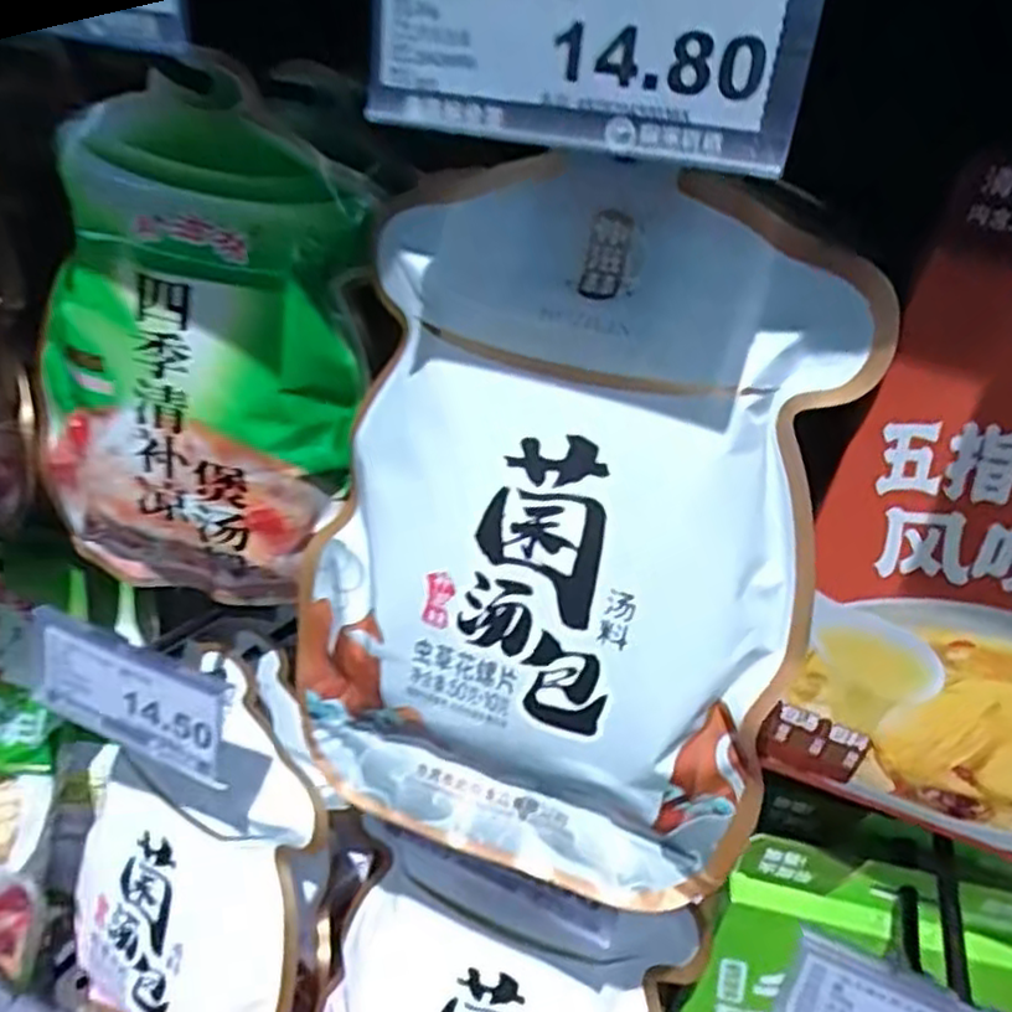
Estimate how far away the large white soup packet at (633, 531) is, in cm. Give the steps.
Endpoints: (714, 173), (511, 870)
Physical span ~ 23.2 cm
Apparent span = sqrt((714 - 511)**2 + (870 - 173)**2) = 726 px
Focal length ~ 830 px
Depth = focal length * physical span / apparent span = 830 * 23.2 / 726 = 26.5 cm
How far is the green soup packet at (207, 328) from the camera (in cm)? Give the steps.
Endpoints: (207, 53), (159, 586)
Physical span ~ 21.7 cm
Apparent span = sqrt((207 - 159)**2 + (586 - 53)**2) = 535 px
Depth = focal length * physical span / apparent span = 830 * 21.7 / 535 = 33.7 cm
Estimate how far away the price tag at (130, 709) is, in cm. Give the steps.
Endpoints: (34, 610), (225, 787)
Physical span ~ 11.0 cm
Apparent span = sqrt((225 - 34)**2 + (787 - 610)**2) = 260 px
Depth = focal length * physical span / apparent span = 830 * 11.0 / 260 = 35.1 cm
